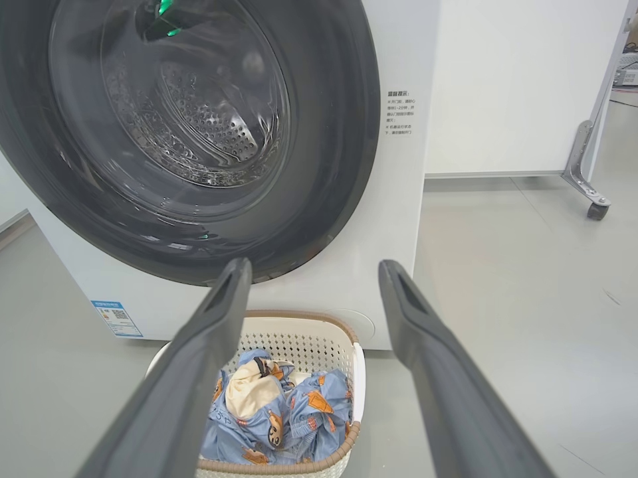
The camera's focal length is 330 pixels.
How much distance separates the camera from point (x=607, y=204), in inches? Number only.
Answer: 35.7
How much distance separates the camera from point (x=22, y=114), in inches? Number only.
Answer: 13.9
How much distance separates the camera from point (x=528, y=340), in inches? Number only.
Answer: 24.6
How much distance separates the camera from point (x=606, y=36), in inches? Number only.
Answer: 32.2
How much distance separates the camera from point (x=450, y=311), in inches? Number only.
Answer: 27.3
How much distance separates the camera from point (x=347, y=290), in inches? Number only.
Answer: 19.8
